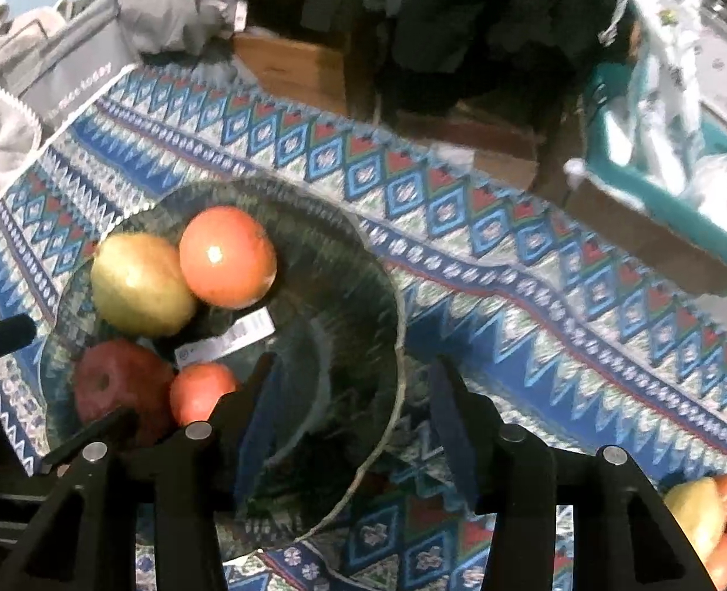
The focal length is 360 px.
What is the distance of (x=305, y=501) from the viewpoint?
0.182 metres

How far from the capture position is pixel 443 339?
0.698 ft

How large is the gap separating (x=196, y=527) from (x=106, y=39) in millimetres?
595

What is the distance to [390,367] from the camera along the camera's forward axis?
17.2 cm

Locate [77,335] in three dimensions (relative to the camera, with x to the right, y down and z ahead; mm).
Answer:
(-222, 36, 218)

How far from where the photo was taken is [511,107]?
0.640 metres

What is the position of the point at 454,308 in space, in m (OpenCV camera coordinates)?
(0.058, 0.008, 0.225)

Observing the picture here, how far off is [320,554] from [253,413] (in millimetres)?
137

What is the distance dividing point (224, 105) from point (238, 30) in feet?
1.951

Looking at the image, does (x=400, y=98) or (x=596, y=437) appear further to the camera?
(x=400, y=98)

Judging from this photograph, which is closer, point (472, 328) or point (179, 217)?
point (472, 328)

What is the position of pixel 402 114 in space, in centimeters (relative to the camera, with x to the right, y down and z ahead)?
(7.8, -35.0, 63.9)

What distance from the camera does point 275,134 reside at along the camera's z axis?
294 mm

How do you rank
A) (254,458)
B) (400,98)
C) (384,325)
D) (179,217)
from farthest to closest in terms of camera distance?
(400,98)
(179,217)
(384,325)
(254,458)

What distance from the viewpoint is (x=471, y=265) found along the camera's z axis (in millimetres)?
238

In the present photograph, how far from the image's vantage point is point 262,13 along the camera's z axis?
27.74 inches

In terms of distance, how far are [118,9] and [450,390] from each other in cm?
61.9

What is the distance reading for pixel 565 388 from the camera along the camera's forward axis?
20.1 centimetres

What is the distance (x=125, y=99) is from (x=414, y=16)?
38.8cm

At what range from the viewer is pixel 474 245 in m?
0.246

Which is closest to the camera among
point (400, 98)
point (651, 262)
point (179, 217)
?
point (179, 217)

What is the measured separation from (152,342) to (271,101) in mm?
245
